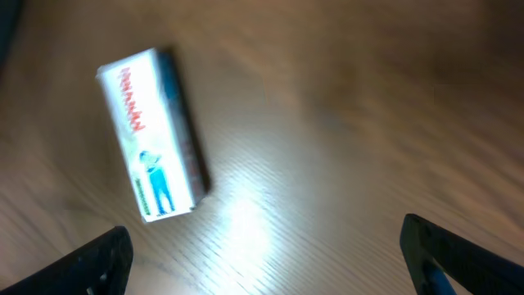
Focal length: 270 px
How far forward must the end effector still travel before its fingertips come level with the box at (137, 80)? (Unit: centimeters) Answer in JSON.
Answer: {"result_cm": 12.2}
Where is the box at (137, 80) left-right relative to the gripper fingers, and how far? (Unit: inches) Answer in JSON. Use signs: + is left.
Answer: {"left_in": 3.5}
